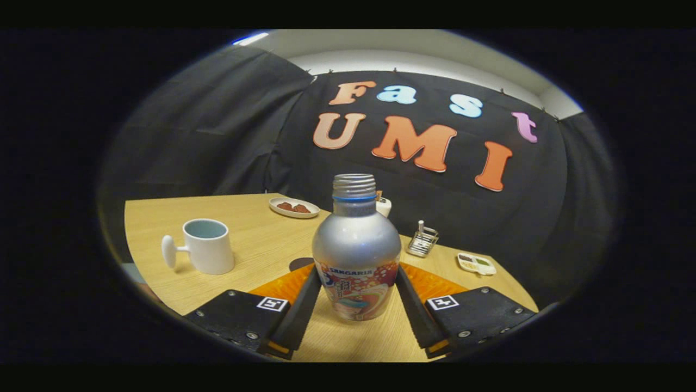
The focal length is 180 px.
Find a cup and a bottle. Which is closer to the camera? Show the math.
Cup: at (208, 245), depth ≈ 19.5 cm
Bottle: at (356, 256), depth ≈ 10.2 cm
Depths: 10.2 < 19.5
Closer: bottle
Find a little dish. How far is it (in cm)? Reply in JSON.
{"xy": [476, 264], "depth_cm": 51.8}
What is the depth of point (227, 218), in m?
0.455
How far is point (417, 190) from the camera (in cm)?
86.5
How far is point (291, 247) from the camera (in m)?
0.429
